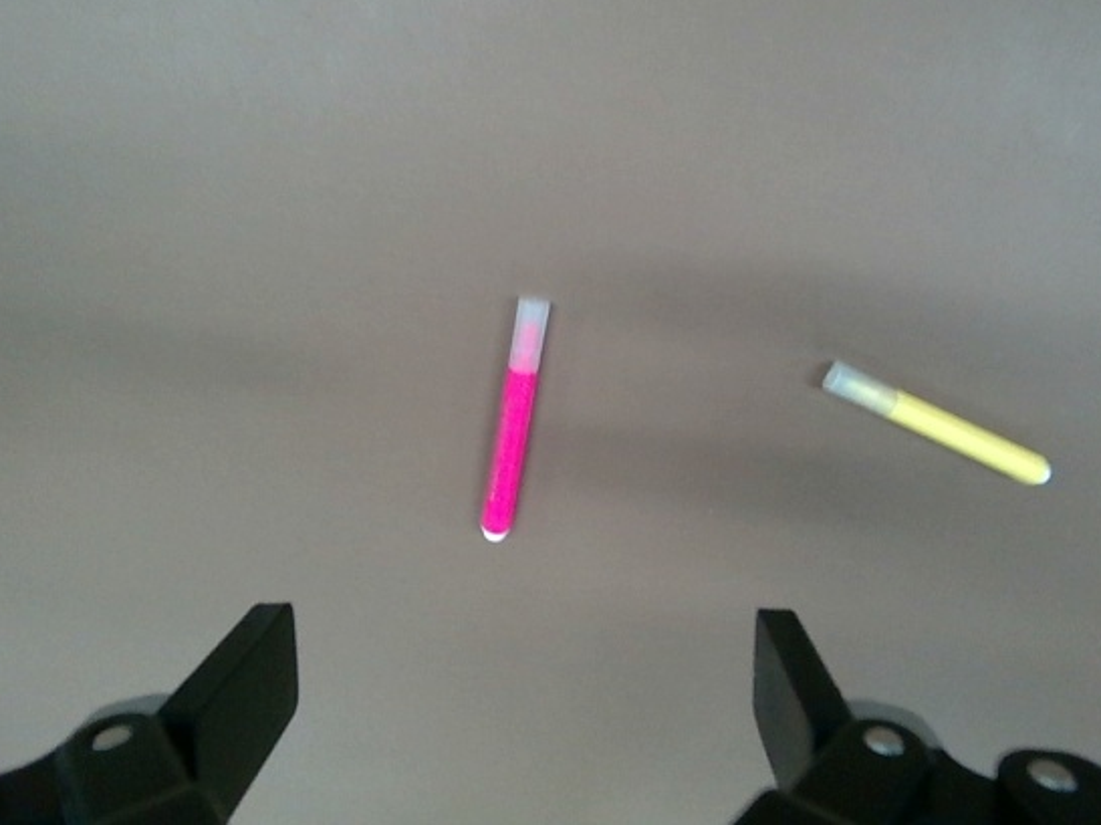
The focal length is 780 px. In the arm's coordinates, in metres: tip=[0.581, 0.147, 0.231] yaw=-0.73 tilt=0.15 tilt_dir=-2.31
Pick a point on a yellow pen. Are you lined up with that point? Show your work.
Yellow pen: pixel (938, 424)
Going straight down, the gripper lands at: (559, 339)
Gap right in the image ≈ 0.195 m
Gap up in the image ≈ -0.047 m
Image right, in the arm's axes = (cos(yaw), sin(yaw)) = (cos(-0.73), sin(-0.73)) = (0.745, -0.667)
Image up, in the arm's axes = (-sin(yaw), cos(yaw)) = (0.667, 0.745)
Move = gap right * image right + gap up * image up = 0.195 * (0.745, -0.667) + (-0.047) * (0.667, 0.745) = (0.114, -0.165) m
New position = tip + move = (0.581, 0.147) + (0.114, -0.165) = (0.695, -0.018) m
Length of the move = sqrt(0.114^2 + (-0.165)^2) = 0.201 m
Lined up (within 0.02 m)? 0.201 >= 0.02, so no
